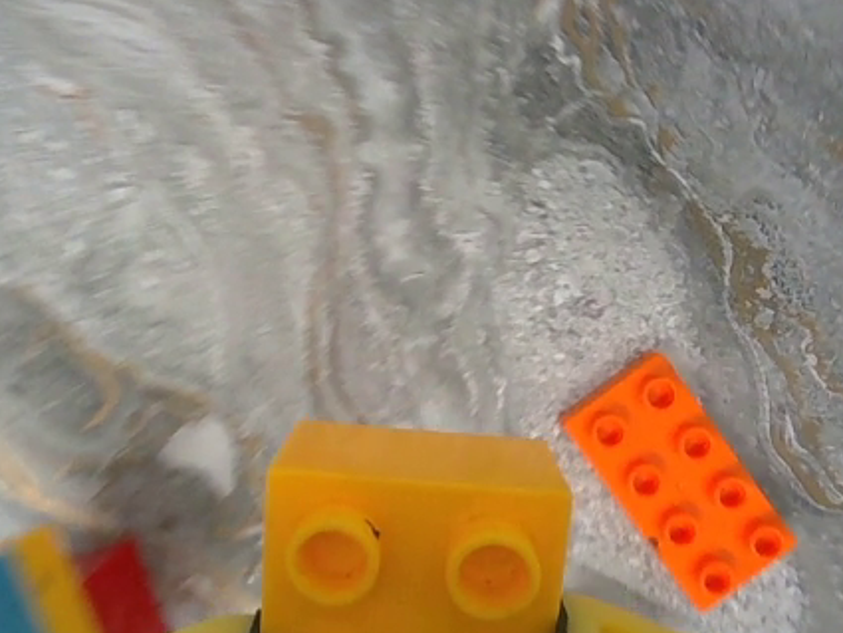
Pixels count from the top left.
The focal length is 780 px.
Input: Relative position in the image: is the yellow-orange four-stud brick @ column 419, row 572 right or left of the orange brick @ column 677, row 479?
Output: Left
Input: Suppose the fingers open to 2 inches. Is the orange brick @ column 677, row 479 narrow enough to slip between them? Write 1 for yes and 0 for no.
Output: 1
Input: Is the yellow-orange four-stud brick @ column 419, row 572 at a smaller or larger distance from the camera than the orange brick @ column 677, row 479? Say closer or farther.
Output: Closer
